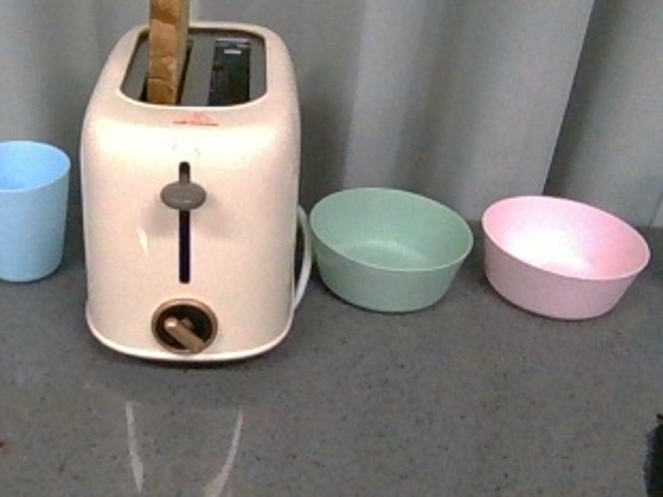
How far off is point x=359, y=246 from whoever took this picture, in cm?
~68.4 cm.
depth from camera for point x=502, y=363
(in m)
~0.583 m.
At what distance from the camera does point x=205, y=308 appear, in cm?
~49.6 cm.
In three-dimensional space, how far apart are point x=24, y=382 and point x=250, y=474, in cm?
~15.6 cm.
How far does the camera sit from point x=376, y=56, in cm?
~66.5 cm.
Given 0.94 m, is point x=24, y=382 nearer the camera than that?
Yes.
